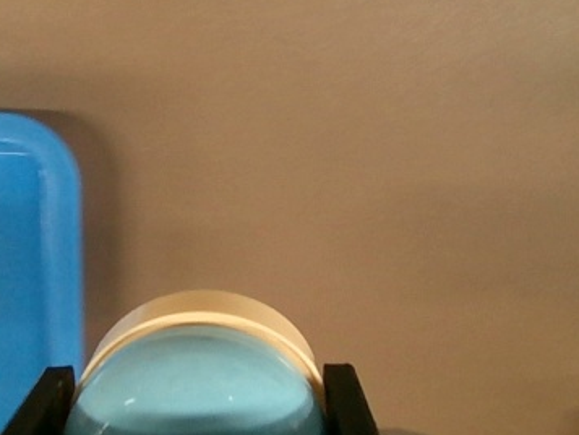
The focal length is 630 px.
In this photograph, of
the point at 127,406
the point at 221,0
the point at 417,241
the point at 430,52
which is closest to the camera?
the point at 127,406

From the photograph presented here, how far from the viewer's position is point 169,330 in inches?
5.42

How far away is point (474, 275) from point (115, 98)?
0.732 feet

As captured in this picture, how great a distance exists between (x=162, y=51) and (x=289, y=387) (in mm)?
230

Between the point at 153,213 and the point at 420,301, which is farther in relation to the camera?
the point at 420,301

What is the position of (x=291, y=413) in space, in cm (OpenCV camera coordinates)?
(0.0, 3.9, 12.9)

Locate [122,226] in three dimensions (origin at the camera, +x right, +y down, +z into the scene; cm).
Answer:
(-9.1, 0.5, 33.9)

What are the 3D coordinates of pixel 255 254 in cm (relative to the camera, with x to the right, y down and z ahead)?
(-1.9, 2.0, 35.2)

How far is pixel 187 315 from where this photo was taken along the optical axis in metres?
0.142

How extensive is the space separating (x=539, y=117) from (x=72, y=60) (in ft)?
0.831

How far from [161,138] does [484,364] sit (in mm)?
229

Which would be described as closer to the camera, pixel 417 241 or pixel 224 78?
pixel 224 78

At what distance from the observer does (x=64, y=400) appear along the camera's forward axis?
0.144 meters

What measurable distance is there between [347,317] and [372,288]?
0.022m

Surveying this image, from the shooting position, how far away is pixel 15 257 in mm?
335

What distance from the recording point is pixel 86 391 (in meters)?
0.132

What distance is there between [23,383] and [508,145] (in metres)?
0.303

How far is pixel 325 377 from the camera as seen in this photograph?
15.0 cm

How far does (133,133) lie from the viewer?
1.070 ft

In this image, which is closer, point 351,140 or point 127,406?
point 127,406

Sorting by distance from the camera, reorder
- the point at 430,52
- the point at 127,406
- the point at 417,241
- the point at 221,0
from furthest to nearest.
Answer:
1. the point at 417,241
2. the point at 430,52
3. the point at 221,0
4. the point at 127,406

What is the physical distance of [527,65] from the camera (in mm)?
342

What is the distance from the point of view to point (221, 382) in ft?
0.415
